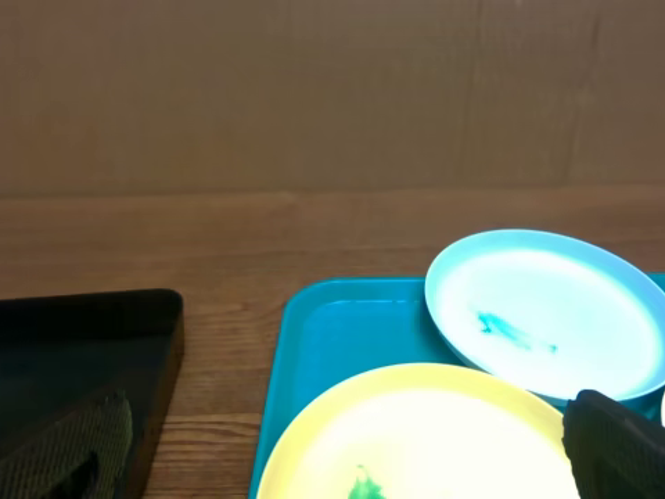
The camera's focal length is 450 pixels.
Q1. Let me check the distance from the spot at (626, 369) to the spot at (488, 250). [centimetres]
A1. 14.5 centimeters

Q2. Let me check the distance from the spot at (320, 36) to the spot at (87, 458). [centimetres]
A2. 53.4 centimeters

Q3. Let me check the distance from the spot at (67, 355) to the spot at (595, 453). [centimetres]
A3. 37.1 centimeters

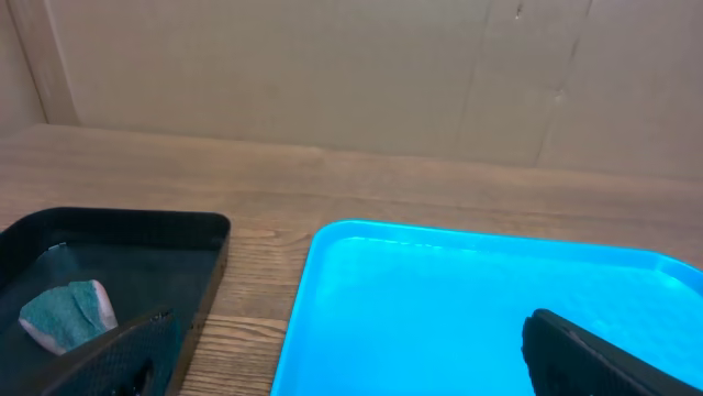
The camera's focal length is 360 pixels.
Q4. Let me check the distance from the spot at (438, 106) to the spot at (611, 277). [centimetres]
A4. 33.8 centimeters

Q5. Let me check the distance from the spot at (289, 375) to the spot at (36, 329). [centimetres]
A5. 17.6 centimeters

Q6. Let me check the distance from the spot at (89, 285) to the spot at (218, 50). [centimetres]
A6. 41.1 centimeters

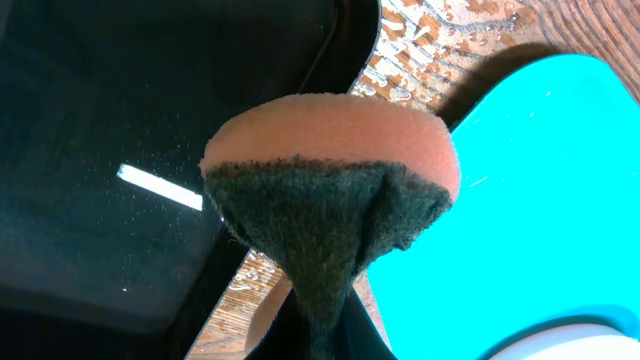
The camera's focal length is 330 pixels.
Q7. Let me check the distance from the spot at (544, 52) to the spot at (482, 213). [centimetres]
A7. 10.4 centimeters

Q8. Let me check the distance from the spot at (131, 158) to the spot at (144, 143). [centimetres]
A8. 1.2 centimeters

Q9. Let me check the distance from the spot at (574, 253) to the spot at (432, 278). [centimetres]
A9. 12.0 centimeters

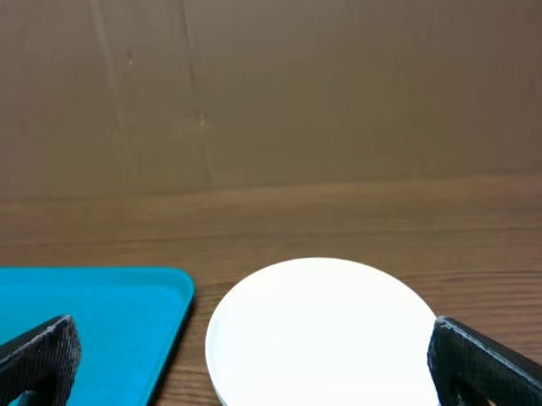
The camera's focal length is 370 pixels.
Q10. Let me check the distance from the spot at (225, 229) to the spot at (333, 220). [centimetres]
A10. 15.1 centimeters

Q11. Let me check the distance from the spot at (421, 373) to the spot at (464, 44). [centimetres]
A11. 44.4 centimeters

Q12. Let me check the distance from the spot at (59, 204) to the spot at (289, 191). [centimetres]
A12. 42.5 centimeters

